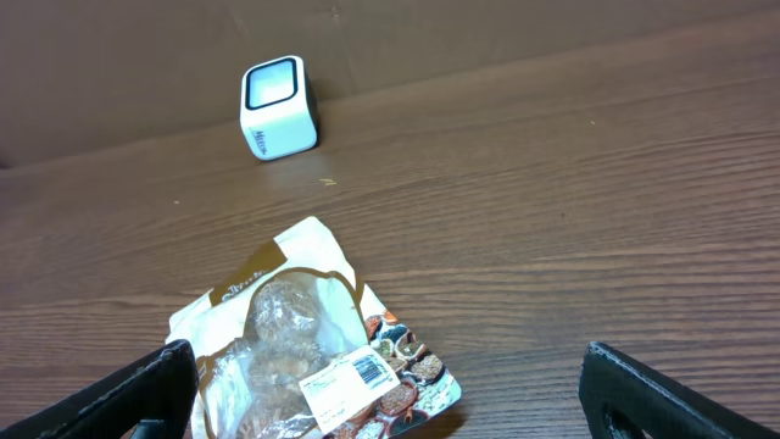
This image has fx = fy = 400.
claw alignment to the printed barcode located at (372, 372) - Left: 0.9 cm, down: 10.2 cm
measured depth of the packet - 27.2 cm
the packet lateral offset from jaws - Left: 7.2 cm
